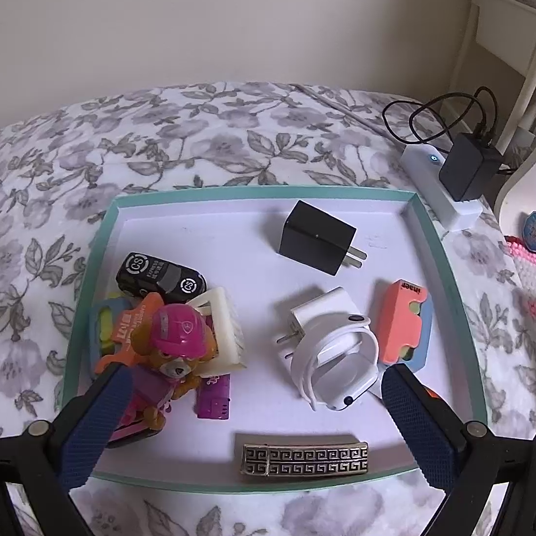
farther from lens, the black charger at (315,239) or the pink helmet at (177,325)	the black charger
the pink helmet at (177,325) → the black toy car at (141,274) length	8 centimeters
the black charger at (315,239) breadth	4 centimeters
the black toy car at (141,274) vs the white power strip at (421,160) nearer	the black toy car
